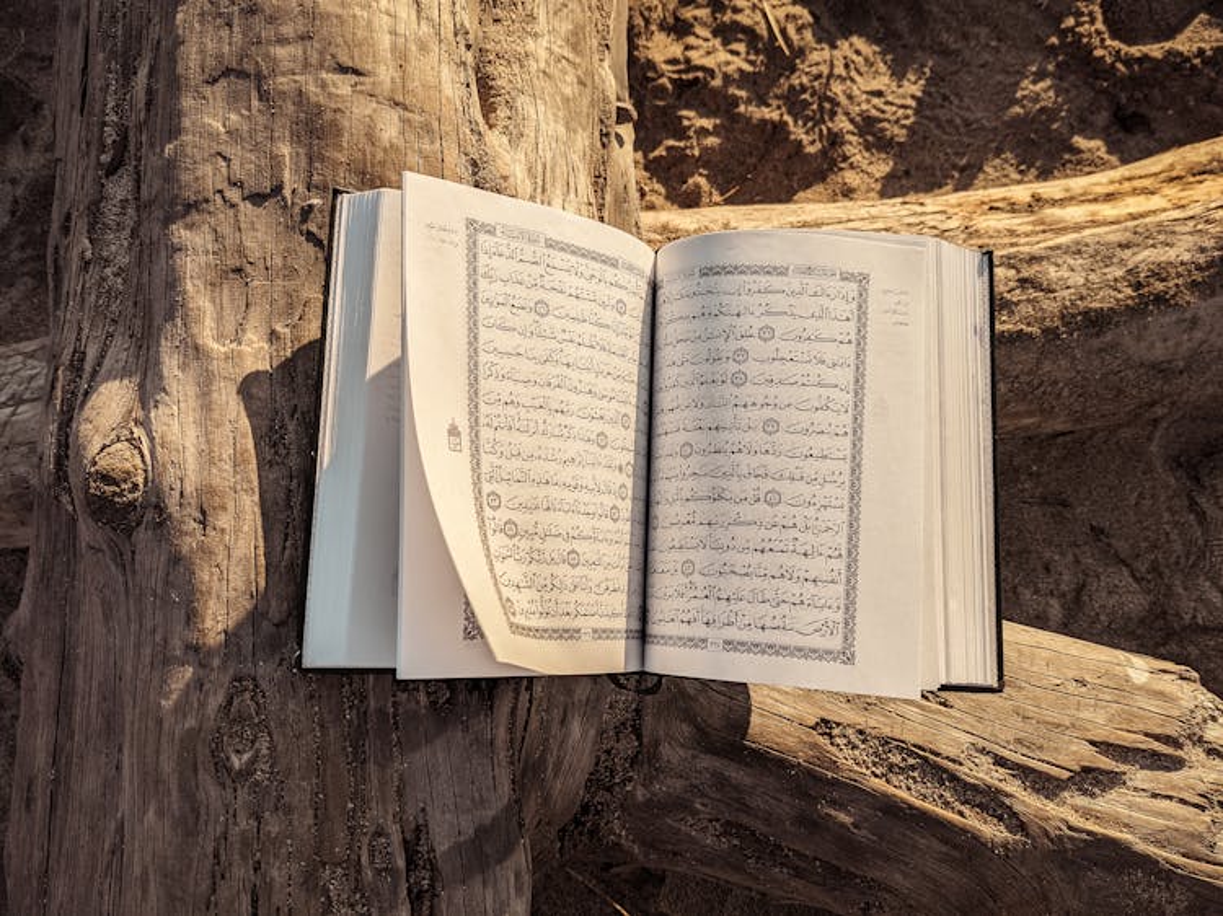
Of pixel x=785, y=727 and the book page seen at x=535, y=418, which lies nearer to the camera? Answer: the book page seen at x=535, y=418
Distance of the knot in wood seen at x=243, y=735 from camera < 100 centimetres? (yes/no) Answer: yes
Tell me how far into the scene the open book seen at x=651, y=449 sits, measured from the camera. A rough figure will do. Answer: about 76 centimetres
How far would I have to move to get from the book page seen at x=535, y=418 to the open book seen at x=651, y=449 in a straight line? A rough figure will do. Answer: about 7 centimetres
